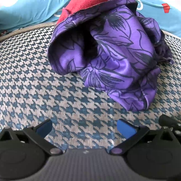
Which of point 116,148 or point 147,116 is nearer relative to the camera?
point 116,148

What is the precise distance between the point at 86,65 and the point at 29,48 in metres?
0.209

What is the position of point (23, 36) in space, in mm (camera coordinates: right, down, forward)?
(-245, -206, 293)

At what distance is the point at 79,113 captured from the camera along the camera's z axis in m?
0.175

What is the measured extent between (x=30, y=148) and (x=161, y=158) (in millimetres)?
87

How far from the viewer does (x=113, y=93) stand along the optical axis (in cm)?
17.8

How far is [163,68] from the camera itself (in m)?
0.237

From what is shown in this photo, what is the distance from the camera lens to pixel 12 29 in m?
0.309

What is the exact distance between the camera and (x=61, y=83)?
0.670ft

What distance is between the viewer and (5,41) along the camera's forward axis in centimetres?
28.8

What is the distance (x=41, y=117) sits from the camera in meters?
0.167

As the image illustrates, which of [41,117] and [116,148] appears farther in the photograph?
[41,117]

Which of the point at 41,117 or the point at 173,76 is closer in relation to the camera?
the point at 41,117

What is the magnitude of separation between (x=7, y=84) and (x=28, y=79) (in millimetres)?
66

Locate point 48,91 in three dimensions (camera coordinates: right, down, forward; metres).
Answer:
(-0.082, 0.001, 0.194)

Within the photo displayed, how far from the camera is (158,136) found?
6.7 centimetres

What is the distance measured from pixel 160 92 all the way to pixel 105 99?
0.435 ft

